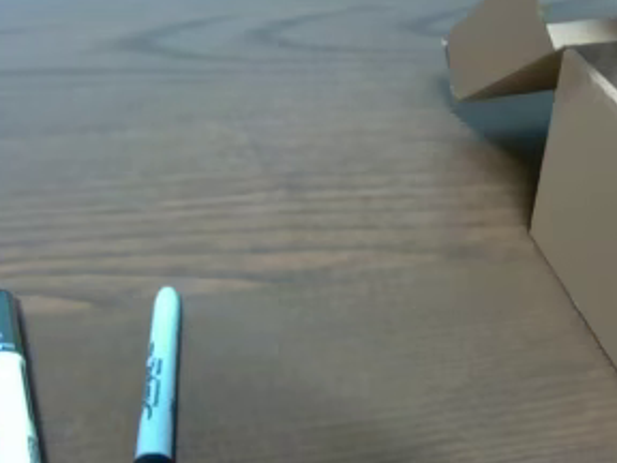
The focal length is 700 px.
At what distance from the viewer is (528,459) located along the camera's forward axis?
244 mm

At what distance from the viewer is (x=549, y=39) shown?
28.2cm

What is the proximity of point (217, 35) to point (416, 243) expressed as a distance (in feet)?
0.848

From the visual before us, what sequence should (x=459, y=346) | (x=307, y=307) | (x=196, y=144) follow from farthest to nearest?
(x=196, y=144), (x=307, y=307), (x=459, y=346)

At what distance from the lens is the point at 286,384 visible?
0.281 m

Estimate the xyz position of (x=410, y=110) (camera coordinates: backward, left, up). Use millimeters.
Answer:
(-433, -64, 75)

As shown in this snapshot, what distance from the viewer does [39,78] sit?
1.583 feet

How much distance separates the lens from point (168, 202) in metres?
0.377

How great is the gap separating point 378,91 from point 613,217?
227mm

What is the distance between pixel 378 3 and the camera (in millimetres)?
556

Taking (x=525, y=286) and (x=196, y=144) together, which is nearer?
(x=525, y=286)

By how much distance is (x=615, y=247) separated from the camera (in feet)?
0.841

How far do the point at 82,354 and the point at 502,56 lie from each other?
0.745 ft

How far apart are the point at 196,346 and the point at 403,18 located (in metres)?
0.336

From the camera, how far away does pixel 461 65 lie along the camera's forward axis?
36.8 centimetres

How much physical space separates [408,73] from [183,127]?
0.151 meters

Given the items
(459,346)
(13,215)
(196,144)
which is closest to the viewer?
(459,346)

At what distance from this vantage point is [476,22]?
1.133 ft

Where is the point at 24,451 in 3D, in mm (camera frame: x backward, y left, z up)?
(-251, 96, -76)

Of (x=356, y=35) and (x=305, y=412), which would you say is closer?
(x=305, y=412)

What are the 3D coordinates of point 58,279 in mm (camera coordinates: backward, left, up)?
(-337, 111, -23)

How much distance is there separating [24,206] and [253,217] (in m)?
0.117

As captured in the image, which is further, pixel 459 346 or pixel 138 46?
pixel 138 46
